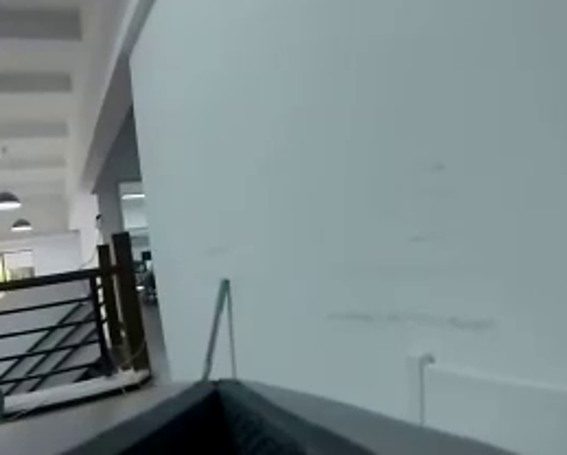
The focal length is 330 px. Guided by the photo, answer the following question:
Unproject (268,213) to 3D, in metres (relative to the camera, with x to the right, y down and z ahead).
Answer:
(-0.032, -0.030, 0.702)

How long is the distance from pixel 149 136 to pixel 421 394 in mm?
1307

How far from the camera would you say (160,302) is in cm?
140.7

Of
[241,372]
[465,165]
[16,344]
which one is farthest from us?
[16,344]

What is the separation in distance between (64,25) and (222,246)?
3304 mm

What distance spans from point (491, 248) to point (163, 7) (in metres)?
1.31

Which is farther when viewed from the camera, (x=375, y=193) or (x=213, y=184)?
(x=213, y=184)

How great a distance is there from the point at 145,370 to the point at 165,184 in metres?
1.82

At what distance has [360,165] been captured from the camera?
503 mm

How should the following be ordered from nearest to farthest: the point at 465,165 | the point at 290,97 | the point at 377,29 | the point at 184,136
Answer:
the point at 465,165
the point at 377,29
the point at 290,97
the point at 184,136

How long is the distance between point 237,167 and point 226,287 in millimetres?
323

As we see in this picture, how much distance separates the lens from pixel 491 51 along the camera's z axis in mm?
330

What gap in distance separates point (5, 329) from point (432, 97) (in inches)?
106.09

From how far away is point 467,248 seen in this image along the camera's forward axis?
0.39 m

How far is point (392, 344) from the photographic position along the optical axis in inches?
19.19

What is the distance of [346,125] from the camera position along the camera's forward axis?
51.0 centimetres

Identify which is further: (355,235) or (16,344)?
(16,344)

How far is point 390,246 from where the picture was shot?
0.48 meters

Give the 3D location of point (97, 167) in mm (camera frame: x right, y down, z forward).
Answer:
(-1987, -647, 3157)

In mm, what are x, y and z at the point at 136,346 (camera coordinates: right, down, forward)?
(-1119, 954, 2350)

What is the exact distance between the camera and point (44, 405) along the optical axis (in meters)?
1.78

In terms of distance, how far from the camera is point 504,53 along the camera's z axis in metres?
0.32
